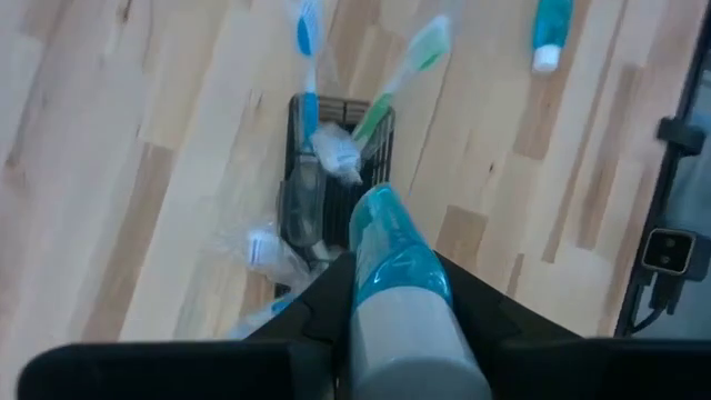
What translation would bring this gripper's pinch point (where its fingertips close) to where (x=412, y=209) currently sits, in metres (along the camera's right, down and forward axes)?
(0.045, -0.013, 0.253)

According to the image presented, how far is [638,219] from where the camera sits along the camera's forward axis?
40.3cm

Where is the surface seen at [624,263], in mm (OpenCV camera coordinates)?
(301, 68, 401)

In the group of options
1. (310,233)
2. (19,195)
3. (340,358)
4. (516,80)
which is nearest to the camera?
(340,358)

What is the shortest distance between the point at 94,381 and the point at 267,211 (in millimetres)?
311

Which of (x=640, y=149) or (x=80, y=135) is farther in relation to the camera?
(x=640, y=149)

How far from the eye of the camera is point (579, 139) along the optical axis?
1.281 feet

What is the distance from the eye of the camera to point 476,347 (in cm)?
6.7

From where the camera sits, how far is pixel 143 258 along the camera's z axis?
325 mm

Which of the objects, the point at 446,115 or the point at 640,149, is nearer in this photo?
the point at 446,115

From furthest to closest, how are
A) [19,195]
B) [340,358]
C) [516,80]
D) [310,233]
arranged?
[516,80], [19,195], [310,233], [340,358]

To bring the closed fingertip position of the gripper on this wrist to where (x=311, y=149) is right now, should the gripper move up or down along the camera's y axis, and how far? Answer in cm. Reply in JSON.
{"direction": "up", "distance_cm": 5.6}

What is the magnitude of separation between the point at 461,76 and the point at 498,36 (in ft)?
0.20

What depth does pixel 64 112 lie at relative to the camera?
312 millimetres

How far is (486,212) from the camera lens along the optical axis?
0.38 m

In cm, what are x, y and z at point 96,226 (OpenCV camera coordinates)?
(-23.4, 2.0, 31.8)

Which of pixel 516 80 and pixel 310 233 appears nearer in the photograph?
pixel 310 233

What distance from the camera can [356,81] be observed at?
35.2cm

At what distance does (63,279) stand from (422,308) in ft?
1.22

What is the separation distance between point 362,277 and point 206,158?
292mm

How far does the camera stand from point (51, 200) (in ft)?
1.02

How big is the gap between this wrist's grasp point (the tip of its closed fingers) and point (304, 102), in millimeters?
166

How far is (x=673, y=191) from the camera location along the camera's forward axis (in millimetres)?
410

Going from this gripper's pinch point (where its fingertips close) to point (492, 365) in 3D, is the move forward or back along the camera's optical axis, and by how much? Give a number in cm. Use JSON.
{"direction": "back", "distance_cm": 4.9}

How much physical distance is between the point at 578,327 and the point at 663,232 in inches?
5.32

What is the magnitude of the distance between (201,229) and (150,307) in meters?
0.08

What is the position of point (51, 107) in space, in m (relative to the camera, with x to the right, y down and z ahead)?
(-0.267, -0.084, 0.311)
